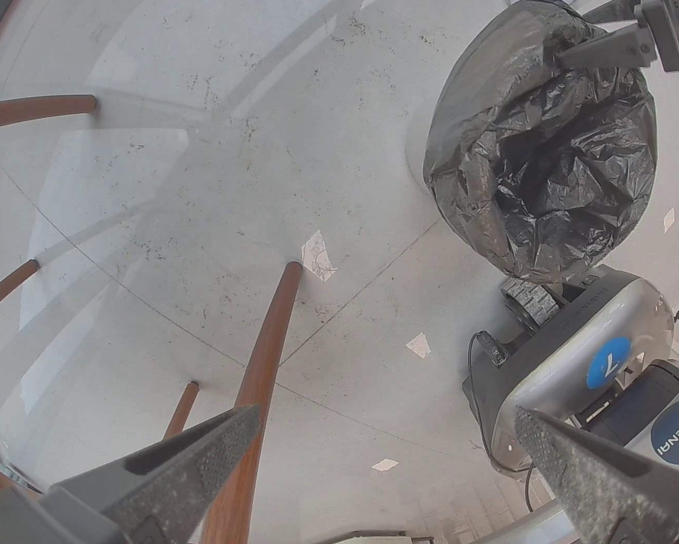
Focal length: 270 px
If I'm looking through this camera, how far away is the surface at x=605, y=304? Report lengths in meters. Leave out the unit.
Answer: 0.291
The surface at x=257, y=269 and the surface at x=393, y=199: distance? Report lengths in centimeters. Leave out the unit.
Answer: 25.0
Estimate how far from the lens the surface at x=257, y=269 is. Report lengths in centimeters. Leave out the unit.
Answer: 45.0
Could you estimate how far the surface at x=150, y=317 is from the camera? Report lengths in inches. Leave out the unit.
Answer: 18.5
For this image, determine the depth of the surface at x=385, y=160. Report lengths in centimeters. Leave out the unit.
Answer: 39.2
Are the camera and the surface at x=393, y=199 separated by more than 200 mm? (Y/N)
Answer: Y
